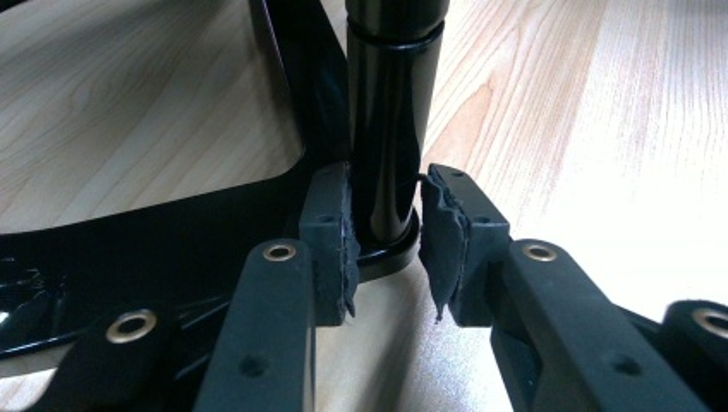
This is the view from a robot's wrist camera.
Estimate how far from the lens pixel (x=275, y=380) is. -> About 4.8 centimeters
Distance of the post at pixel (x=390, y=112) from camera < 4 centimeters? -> No
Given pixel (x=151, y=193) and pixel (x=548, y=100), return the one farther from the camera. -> Pixel (x=548, y=100)
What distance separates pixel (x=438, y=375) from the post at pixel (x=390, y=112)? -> About 7.5 centimeters
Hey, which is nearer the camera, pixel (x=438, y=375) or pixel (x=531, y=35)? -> Pixel (x=438, y=375)
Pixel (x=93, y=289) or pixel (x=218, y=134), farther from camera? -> Pixel (x=218, y=134)
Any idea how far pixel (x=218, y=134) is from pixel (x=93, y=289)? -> About 7.6 centimeters
